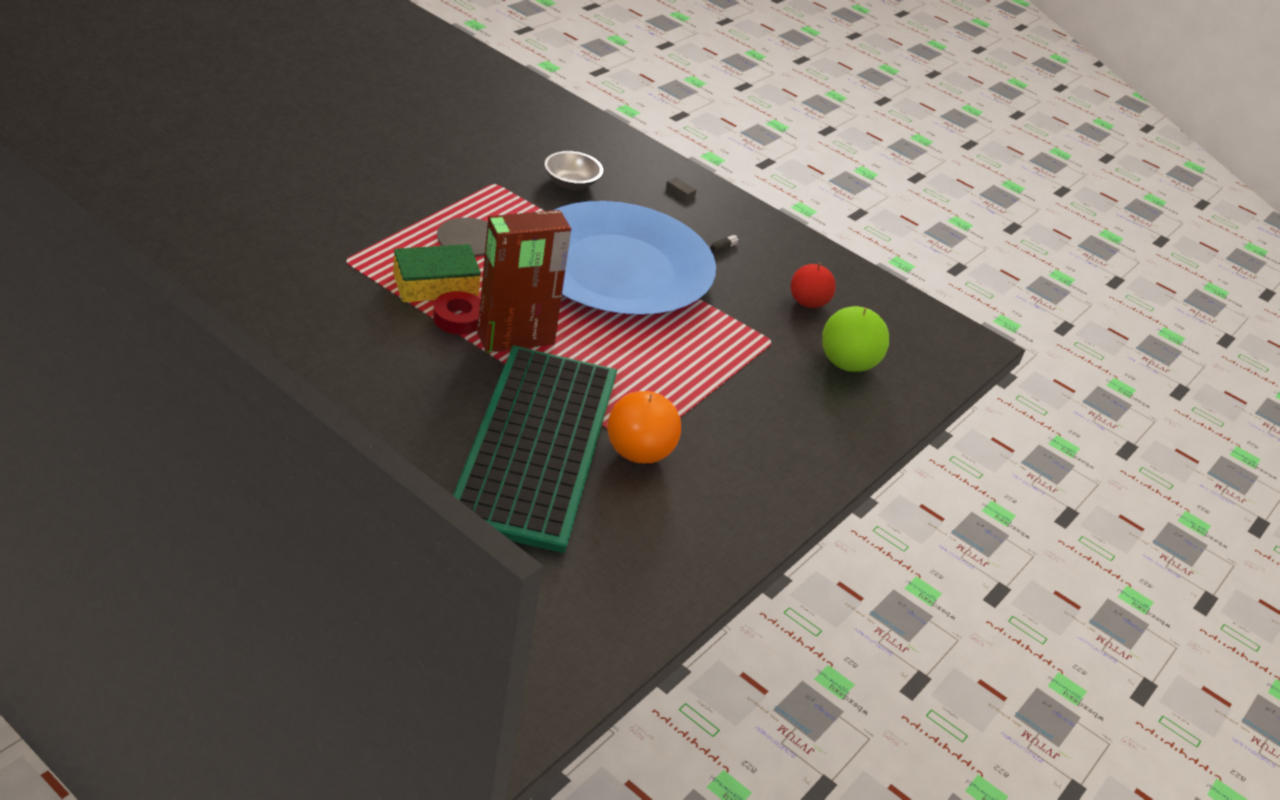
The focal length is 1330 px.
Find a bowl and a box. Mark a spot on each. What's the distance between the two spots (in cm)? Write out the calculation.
Bowl: at (573, 170), depth ≈ 193.7 cm
Box: at (523, 279), depth ≈ 154.4 cm
Offset in the image plane ≈ 19.9 cm
Depth offset = 193.7 - 154.4 = 39.3 cm
Straight-line distance = √(offset in the image plane² + depth offset²) = √(19.9² + 39.3²) = 44.1 cm
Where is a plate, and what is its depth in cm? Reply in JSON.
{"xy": [633, 259], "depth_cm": 179.0}
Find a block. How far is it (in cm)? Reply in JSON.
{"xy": [681, 188], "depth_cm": 193.5}
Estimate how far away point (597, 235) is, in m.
1.82
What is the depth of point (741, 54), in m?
4.19
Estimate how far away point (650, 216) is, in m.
1.85
